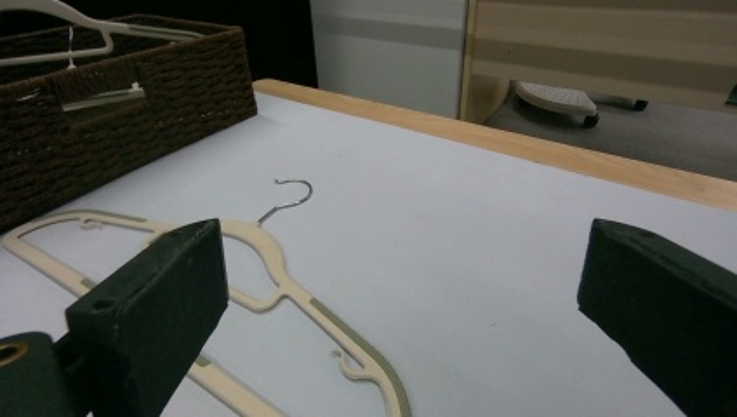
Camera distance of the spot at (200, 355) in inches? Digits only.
9.7
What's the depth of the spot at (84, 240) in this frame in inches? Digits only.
13.8
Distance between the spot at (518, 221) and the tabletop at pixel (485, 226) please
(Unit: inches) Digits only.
1.2
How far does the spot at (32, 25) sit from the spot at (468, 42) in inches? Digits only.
50.9
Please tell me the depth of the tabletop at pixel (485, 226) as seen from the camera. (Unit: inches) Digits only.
13.1
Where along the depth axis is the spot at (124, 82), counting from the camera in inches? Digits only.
15.8
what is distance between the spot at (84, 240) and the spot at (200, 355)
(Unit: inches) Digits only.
7.9
